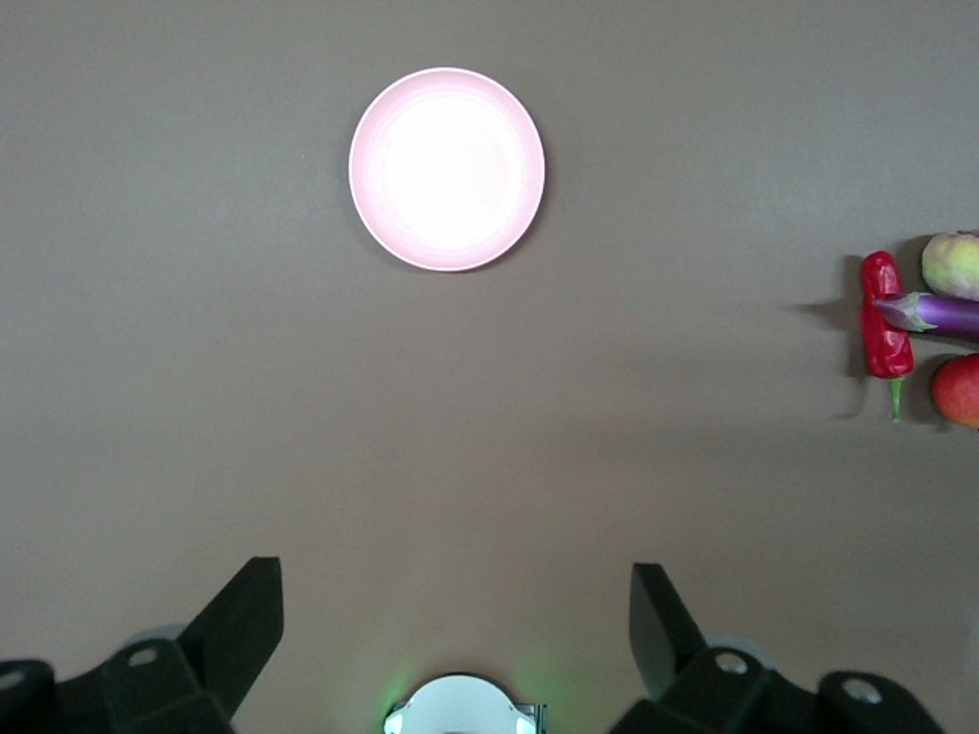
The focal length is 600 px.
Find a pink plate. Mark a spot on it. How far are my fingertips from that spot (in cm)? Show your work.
Where the fingertips would meet: at (457, 597), depth ~ 16.4 cm
Pink plate: at (448, 168), depth ~ 61.3 cm
Ahead = object depth - fingertip depth = 61.3 - 16.4 = 44.9 cm
Right of the fingertips ~ -3.7 cm
Down from the fingertips ~ -27.4 cm
Total distance = sqrt(ahead**2 + right**2 + down**2) = sqrt(44.9**2 + (-3.7)**2 + (-27.4)**2) = 52.7 cm
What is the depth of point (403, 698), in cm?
74.2
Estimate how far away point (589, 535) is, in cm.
69.7
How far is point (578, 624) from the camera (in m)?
0.719
